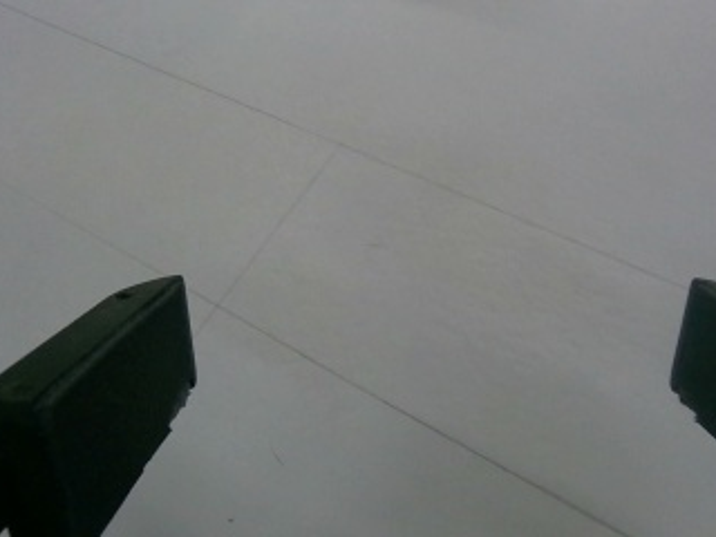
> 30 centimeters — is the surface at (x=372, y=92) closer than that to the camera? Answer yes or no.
yes
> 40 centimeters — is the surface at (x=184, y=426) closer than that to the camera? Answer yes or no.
yes
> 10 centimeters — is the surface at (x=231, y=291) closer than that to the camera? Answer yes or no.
no
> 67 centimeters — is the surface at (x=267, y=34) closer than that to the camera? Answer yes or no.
yes
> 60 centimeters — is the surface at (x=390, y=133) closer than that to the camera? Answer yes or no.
yes
